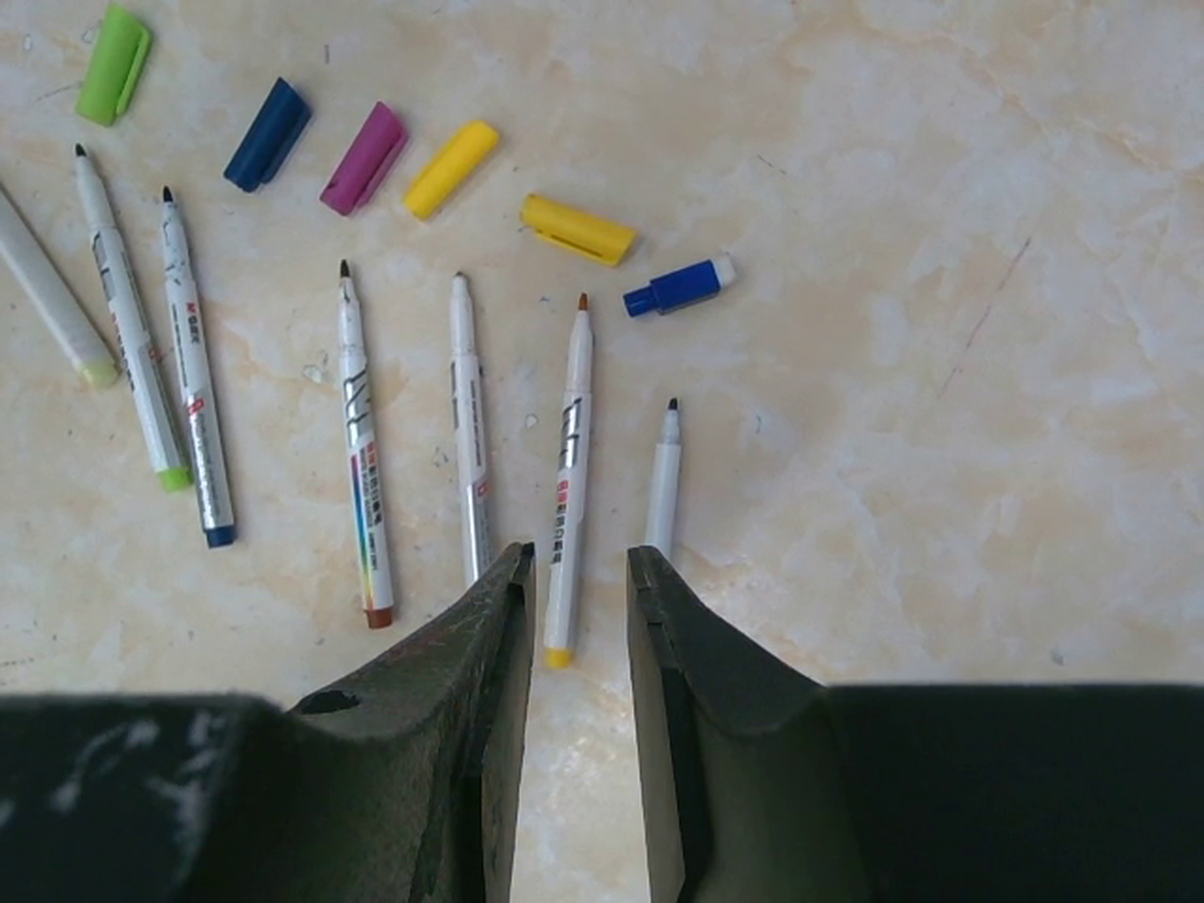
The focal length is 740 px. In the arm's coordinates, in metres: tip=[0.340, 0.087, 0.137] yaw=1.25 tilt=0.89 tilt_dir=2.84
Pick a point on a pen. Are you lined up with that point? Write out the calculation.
Pen: pixel (574, 424)
Where the gripper would land if lowered vertically: (595, 519)
Error right in the picture ≈ -0.007 m
Error up in the picture ≈ 0.034 m
Picture right, in the arm's axes = (cos(yaw), sin(yaw)) = (cos(1.25), sin(1.25)) = (0.315, 0.949)
Picture up, in the arm's axes = (-sin(yaw), cos(yaw)) = (-0.949, 0.315)
Move = error right · picture right + error up · picture up = -0.007 · (0.315, 0.949) + 0.034 · (-0.949, 0.315) = (-0.034, 0.004) m
New position = tip + move = (0.340, 0.087) + (-0.034, 0.004) = (0.306, 0.091) m
Length of the move = √((-0.034)² + 0.004²) = 0.034 m
Lined up (within 0.02 m)? 0.034 ≥ 0.02, so no
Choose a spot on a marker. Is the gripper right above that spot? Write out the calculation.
Marker: pixel (110, 254)
Where the gripper would land if lowered vertically: (595, 519)
Error right in the picture ≈ -0.180 m
Error up in the picture ≈ 0.096 m
Picture right, in the arm's axes = (cos(yaw), sin(yaw)) = (cos(1.25), sin(1.25)) = (0.315, 0.949)
Picture up, in the arm's axes = (-sin(yaw), cos(yaw)) = (-0.949, 0.315)
Move = error right · picture right + error up · picture up = -0.180 · (0.315, 0.949) + 0.096 · (-0.949, 0.315) = (-0.148, -0.141) m
New position = tip + move = (0.340, 0.087) + (-0.148, -0.141) = (0.192, -0.054) m
Length of the move = √((-0.148)² + (-0.141)²) = 0.204 m
Lined up (within 0.02 m)? 0.204 ≥ 0.02, so no
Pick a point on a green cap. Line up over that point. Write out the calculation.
Green cap: pixel (123, 42)
Where the gripper would land if lowered vertically: (595, 519)
Error right in the picture ≈ -0.173 m
Error up in the picture ≈ 0.173 m
Picture right, in the arm's axes = (cos(yaw), sin(yaw)) = (cos(1.25), sin(1.25)) = (0.315, 0.949)
Picture up, in the arm's axes = (-sin(yaw), cos(yaw)) = (-0.949, 0.315)
Move = error right · picture right + error up · picture up = -0.173 · (0.315, 0.949) + 0.173 · (-0.949, 0.315) = (-0.219, -0.110) m
New position = tip + move = (0.340, 0.087) + (-0.219, -0.110) = (0.121, -0.023) m
Length of the move = √((-0.219)² + (-0.110)²) = 0.245 m
Lined up already (within 0.02 m)? 0.245 ≥ 0.02, so no
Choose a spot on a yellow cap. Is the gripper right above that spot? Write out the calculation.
Yellow cap: pixel (599, 239)
Where the gripper would land if lowered vertically: (595, 519)
Error right in the picture ≈ 0.002 m
Error up in the picture ≈ 0.100 m
Picture right, in the arm's axes = (cos(yaw), sin(yaw)) = (cos(1.25), sin(1.25)) = (0.315, 0.949)
Picture up, in the arm's axes = (-sin(yaw), cos(yaw)) = (-0.949, 0.315)
Move = error right · picture right + error up · picture up = 0.002 · (0.315, 0.949) + 0.100 · (-0.949, 0.315) = (-0.094, 0.033) m
New position = tip + move = (0.340, 0.087) + (-0.094, 0.033) = (0.246, 0.120) m
Length of the move = √((-0.094)² + 0.033²) = 0.100 m
Lined up (within 0.02 m)? 0.100 ≥ 0.02, so no
